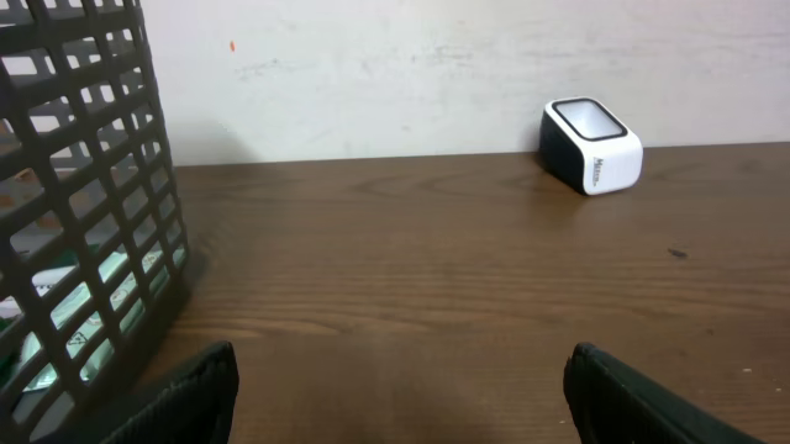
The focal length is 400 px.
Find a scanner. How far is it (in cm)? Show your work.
Location: (593, 147)
Edges: (542, 116), (637, 180)
Span in pixels = √((637 − 542)² + (180 − 116)²) = 115 px
Real span ≈ 14.1 cm
Distance = focal length × real span ÷ span in pixels = 400 × 14.1 ÷ 115 = 49.0 cm
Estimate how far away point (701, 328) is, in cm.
30.9
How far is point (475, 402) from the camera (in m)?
0.264
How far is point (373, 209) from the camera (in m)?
0.484
